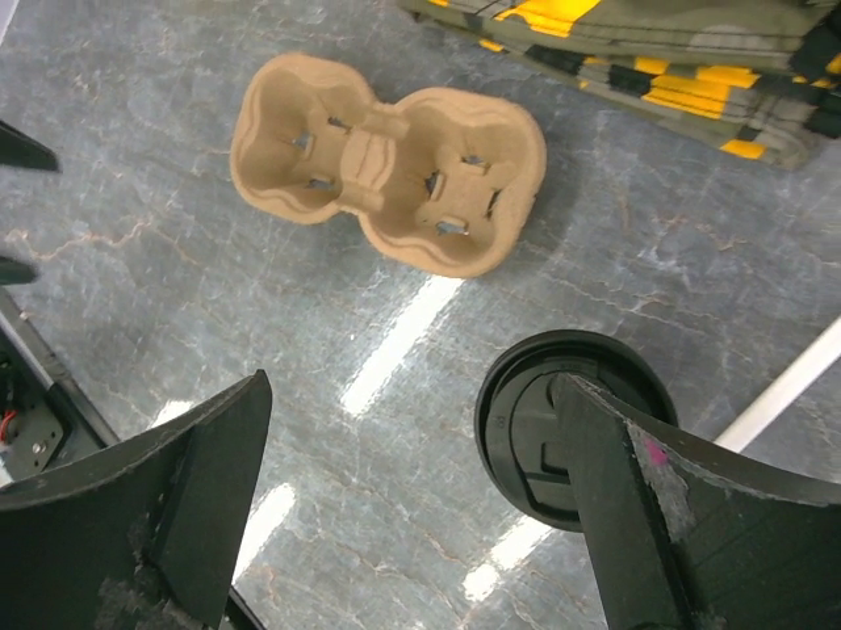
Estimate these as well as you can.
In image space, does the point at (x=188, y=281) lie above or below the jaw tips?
above
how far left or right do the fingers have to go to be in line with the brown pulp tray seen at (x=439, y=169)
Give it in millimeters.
18 to the right
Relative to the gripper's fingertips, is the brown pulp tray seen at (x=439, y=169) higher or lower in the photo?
higher
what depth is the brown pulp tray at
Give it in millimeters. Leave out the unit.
343
